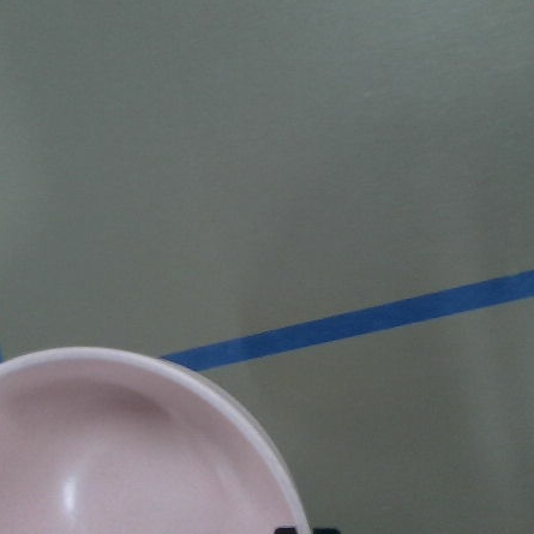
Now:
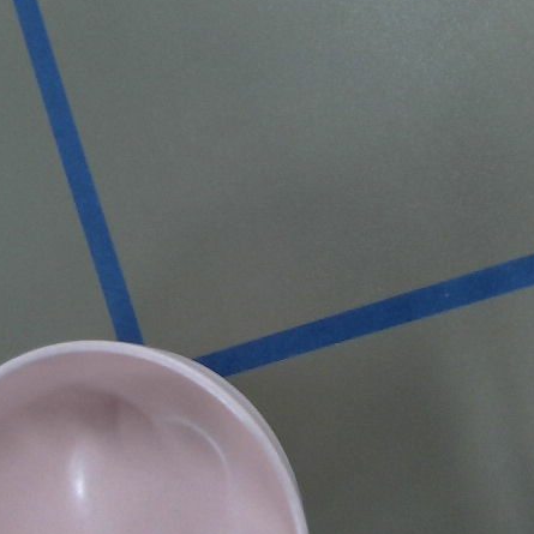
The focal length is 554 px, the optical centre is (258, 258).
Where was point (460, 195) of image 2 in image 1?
[260, 265]
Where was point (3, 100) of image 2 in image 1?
out of view
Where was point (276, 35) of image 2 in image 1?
[125, 118]
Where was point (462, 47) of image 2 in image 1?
[269, 142]
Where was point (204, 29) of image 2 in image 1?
[69, 107]
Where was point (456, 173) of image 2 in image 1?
[258, 247]
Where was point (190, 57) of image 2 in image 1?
[57, 130]
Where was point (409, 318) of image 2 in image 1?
[215, 363]
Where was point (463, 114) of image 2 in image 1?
[267, 198]
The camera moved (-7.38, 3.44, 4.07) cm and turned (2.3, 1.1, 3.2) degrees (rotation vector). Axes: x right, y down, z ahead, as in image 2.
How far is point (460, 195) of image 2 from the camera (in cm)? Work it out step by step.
Same point in image 1: (260, 265)
Lens distortion: small
Corrected for the turn = (260, 265) rotated by (-2.3, -1.1, -3.2) degrees = (250, 287)
Parallax in x = 250 - 460 = -210 px
Pixels from centre = 250 - 258 = -8 px
Depth = (focal length × move right - pixels from centre × move ahead) / parallax = (554 × (-7.38) - (-8) × 4.07) / (-210) = (-4088.52 - (-32.56)) / (-210) = -4055.96 / (-210) = 19.3 cm
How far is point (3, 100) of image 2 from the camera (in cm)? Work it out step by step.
Same point in image 1: out of view, so can't triangulate
Depth ≈ 22.9 cm
